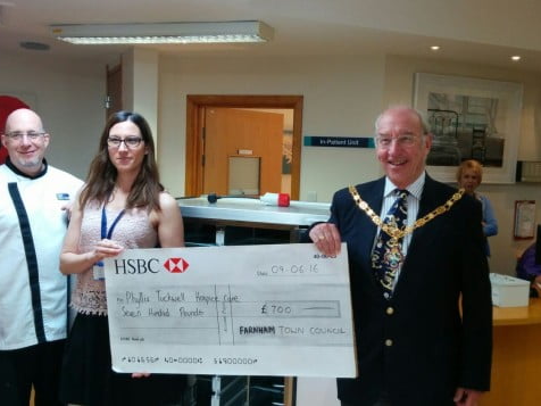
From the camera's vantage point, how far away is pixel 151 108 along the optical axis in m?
4.58

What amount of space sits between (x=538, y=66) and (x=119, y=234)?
4.20 meters

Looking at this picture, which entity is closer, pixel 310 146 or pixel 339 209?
pixel 339 209

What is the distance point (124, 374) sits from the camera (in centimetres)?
175

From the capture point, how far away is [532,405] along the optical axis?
2.79m

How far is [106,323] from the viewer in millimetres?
1771

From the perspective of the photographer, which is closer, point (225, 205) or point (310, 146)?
point (225, 205)

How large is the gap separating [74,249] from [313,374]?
85cm

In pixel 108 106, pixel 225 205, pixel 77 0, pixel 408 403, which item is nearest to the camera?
pixel 408 403

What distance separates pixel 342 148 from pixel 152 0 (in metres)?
1.98

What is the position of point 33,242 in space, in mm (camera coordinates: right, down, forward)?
(-834, 140, 1915)

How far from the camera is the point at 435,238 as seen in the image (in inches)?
56.5

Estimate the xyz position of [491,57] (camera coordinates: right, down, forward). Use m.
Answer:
(1.77, -1.17, 4.24)

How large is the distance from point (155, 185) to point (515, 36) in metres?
3.20

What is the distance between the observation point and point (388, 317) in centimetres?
145

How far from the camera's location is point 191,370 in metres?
1.70

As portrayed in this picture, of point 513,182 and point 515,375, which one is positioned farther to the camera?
point 513,182

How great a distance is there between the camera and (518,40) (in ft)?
12.7

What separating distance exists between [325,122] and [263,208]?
2.58 m

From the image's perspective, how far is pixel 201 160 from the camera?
16.5ft

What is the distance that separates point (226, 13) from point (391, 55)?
156cm

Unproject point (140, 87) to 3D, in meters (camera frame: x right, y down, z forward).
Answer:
(-1.08, -0.97, 4.50)

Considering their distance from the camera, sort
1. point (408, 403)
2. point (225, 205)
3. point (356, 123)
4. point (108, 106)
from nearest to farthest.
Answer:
point (408, 403)
point (225, 205)
point (356, 123)
point (108, 106)
